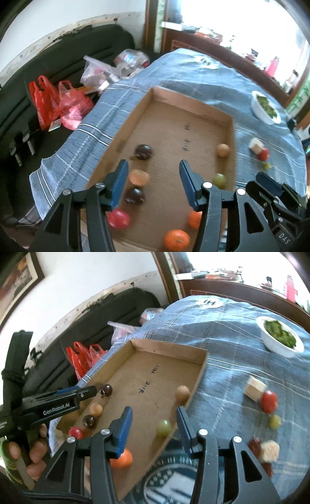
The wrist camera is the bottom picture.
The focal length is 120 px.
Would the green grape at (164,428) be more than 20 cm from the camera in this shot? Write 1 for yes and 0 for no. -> 0
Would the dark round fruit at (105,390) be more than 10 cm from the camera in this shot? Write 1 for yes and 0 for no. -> 1
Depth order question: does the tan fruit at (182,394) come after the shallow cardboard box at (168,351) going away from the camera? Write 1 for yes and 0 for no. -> 0
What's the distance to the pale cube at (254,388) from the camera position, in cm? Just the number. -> 13.0
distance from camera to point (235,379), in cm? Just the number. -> 17.4
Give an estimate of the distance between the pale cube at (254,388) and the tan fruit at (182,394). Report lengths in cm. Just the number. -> 11.5
